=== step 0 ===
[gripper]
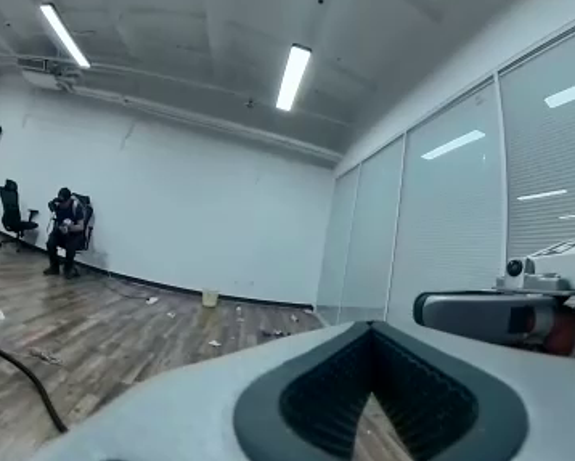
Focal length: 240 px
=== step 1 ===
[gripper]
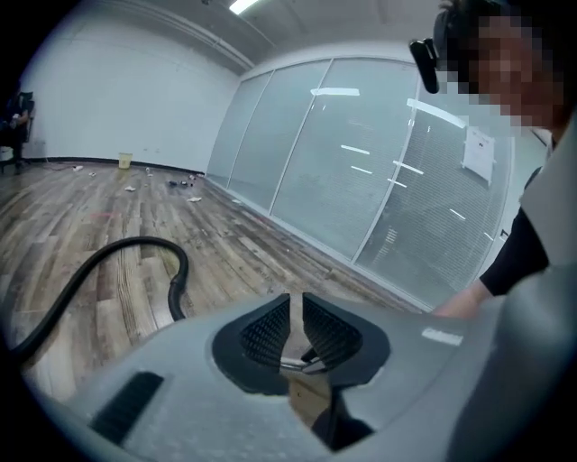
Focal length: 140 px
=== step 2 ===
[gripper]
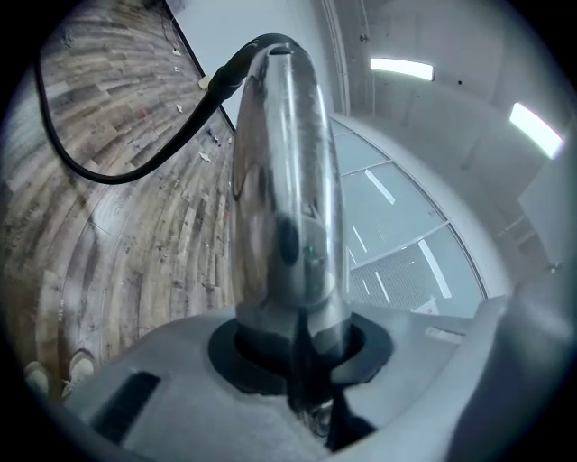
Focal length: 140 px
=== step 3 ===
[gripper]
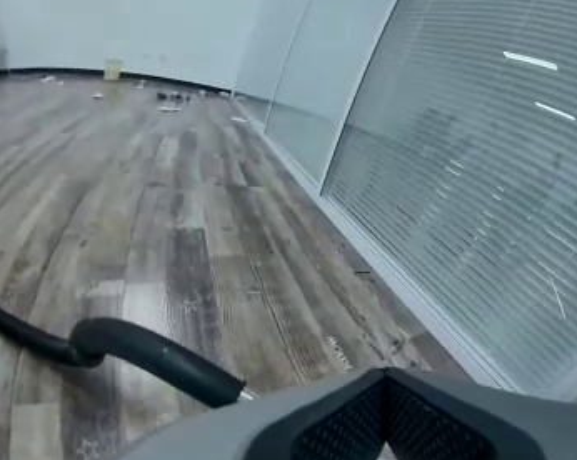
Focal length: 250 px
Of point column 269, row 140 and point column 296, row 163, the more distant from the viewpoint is point column 269, row 140.
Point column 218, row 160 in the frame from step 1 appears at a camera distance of 2.3 m.
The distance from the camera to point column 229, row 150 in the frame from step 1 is 2.1 m.
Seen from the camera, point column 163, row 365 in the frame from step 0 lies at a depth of 1.8 m.
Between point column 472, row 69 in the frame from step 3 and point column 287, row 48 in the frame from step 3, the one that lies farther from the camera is point column 287, row 48 in the frame from step 3.
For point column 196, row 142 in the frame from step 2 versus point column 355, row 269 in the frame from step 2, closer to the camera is point column 355, row 269 in the frame from step 2.
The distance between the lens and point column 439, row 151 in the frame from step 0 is 1.5 m.
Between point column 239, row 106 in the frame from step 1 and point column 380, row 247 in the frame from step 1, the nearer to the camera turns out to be point column 380, row 247 in the frame from step 1.
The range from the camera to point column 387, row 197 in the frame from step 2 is 1.3 m.
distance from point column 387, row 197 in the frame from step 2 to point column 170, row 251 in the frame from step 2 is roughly 2.1 m
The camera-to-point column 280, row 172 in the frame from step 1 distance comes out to 1.5 m.
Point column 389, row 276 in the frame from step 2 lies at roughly 1.0 m from the camera.
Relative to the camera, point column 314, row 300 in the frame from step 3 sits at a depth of 0.6 m.
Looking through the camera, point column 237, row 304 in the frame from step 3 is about 0.6 m away.
